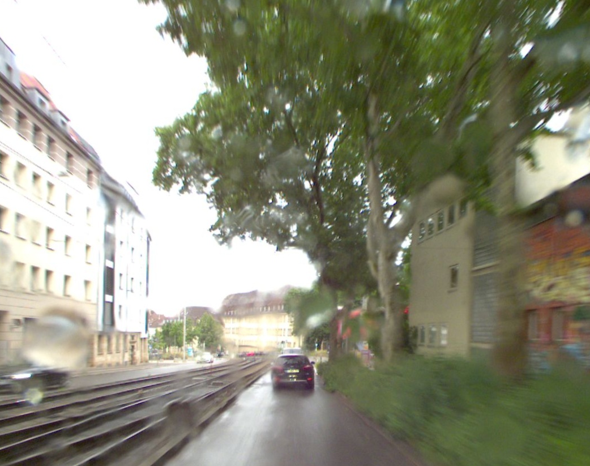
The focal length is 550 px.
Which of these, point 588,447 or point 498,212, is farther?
point 498,212

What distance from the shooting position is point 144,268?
219ft

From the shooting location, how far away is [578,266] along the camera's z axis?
42.1 ft

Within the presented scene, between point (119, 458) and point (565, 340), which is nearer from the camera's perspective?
point (119, 458)

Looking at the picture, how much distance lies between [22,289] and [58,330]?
610 cm

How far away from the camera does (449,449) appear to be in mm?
5644

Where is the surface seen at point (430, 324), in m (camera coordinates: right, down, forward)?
(7.42, 4.98, 29.96)

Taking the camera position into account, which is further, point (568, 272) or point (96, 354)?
point (96, 354)

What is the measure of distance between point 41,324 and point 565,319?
32215 mm

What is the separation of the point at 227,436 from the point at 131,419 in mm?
3881

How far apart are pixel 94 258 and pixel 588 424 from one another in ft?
149

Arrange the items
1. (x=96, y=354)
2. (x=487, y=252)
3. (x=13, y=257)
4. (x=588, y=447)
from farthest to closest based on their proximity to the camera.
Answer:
(x=96, y=354) > (x=13, y=257) > (x=487, y=252) > (x=588, y=447)

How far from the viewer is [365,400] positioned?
11394 mm

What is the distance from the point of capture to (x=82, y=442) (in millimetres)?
8473

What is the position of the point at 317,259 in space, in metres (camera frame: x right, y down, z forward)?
(1.10, 1.39, 28.26)

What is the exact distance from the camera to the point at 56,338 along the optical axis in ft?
125

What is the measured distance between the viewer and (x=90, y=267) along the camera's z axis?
45.1 m

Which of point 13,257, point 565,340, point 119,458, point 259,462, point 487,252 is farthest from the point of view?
point 13,257

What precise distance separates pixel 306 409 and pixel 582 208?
315 inches

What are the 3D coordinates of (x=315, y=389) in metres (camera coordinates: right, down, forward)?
(0.82, 6.26, 21.66)

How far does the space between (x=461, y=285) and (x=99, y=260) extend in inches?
1264

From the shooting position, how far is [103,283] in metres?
47.6

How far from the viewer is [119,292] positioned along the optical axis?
52.2m
